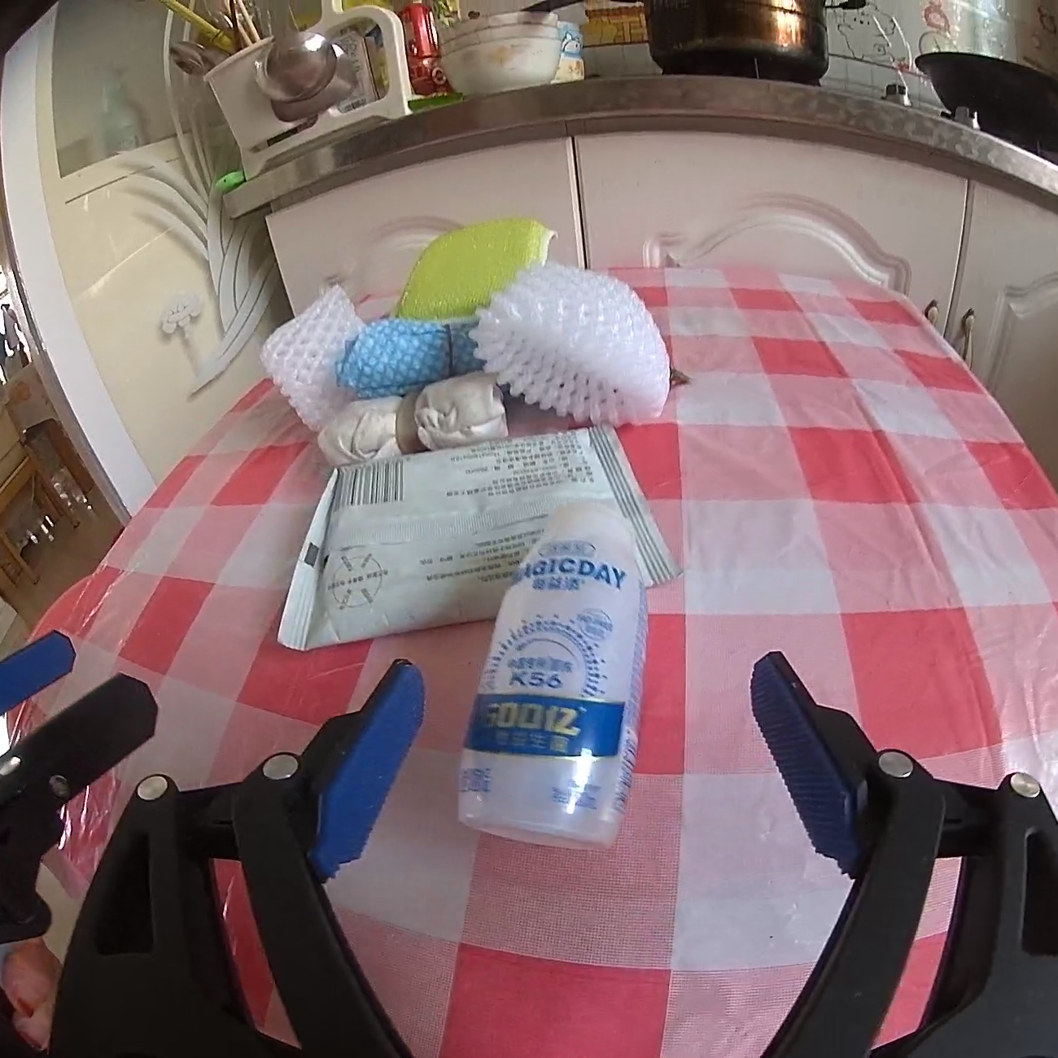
depth of the white plastic bottle @ (546, 769):
0.091 meters
depth to the sponge @ (465, 266):
0.264 meters
true width of the white plastic bottle @ (546, 769):
0.036 meters
